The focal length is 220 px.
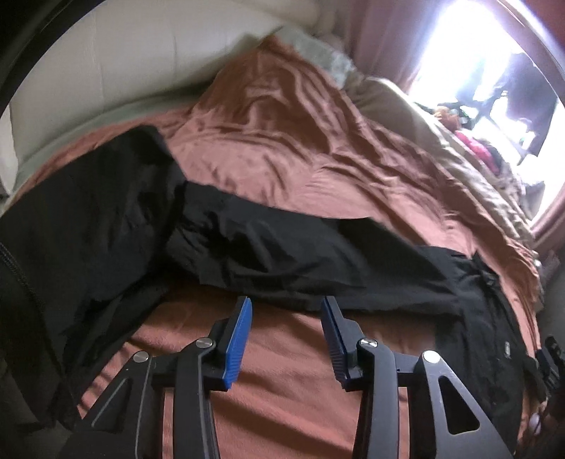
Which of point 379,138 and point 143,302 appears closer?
point 143,302

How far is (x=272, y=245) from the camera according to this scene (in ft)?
0.740

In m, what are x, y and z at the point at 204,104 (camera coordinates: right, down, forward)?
(-0.207, -0.366, 0.452)

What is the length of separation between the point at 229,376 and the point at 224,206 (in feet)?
0.606

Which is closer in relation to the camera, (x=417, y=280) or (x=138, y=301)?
(x=138, y=301)

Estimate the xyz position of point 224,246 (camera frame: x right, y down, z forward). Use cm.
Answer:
(-5.7, 0.2, 20.0)

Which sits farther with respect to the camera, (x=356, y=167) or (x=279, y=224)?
(x=356, y=167)

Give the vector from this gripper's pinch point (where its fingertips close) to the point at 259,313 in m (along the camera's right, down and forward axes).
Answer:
(-0.023, 0.031, 0.069)

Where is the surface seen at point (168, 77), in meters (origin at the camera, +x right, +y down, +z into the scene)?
(-0.320, -0.466, 0.402)

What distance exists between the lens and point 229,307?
192mm

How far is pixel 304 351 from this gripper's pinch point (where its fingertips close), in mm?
91

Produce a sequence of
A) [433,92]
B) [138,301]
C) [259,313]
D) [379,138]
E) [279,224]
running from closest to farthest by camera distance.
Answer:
[138,301]
[259,313]
[279,224]
[379,138]
[433,92]

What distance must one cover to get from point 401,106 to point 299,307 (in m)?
0.946

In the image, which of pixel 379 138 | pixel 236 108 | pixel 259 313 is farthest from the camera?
pixel 379 138

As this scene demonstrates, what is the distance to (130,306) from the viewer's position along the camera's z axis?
14.1cm

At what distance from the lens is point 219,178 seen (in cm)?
30.7

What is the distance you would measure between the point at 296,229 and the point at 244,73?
53.4 centimetres

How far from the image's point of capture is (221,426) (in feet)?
0.400

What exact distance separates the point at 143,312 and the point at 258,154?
33.5 cm

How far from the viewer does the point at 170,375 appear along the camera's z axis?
6.0 cm

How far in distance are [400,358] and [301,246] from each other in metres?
0.184

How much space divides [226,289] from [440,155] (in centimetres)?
105.9

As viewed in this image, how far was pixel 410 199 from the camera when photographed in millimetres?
502

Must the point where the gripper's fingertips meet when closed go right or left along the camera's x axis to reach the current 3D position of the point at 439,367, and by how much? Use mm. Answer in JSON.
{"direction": "right", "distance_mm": 57}

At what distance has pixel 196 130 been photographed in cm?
37.2

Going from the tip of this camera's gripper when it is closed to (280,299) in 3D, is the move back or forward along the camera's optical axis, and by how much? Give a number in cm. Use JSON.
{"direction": "forward", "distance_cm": 7.3}

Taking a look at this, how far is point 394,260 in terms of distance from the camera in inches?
11.32
